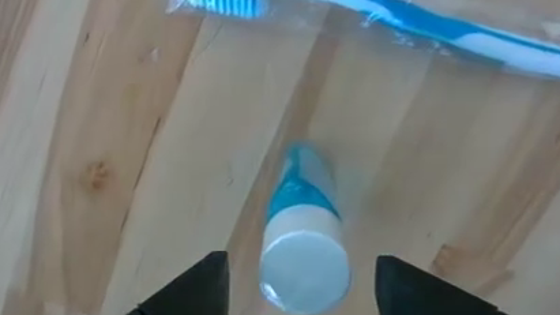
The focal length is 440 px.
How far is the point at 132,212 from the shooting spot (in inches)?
7.70

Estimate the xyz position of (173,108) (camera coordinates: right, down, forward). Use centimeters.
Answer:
(-4.5, -2.0, 18.6)

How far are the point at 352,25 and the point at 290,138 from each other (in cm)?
5.1

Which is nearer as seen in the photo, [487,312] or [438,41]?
[487,312]

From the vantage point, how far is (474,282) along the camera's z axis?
0.205 m

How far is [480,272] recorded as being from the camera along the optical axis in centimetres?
20.3

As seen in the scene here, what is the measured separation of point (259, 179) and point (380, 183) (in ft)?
0.174

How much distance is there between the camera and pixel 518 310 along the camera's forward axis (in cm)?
20.8

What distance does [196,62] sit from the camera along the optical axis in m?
0.183

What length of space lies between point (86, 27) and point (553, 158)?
202mm

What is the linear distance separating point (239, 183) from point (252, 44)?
58 millimetres

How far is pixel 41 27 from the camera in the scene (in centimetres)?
17.9

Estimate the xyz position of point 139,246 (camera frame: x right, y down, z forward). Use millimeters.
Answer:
(-65, 41, 199)

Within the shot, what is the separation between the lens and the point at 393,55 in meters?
0.184

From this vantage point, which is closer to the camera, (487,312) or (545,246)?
(487,312)

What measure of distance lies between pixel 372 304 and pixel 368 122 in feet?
0.286

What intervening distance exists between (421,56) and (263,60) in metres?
0.064

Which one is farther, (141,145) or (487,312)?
(141,145)

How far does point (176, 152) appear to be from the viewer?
190 millimetres

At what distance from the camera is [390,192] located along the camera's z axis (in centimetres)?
19.6

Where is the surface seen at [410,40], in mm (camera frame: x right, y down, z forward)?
(52, -46, 182)
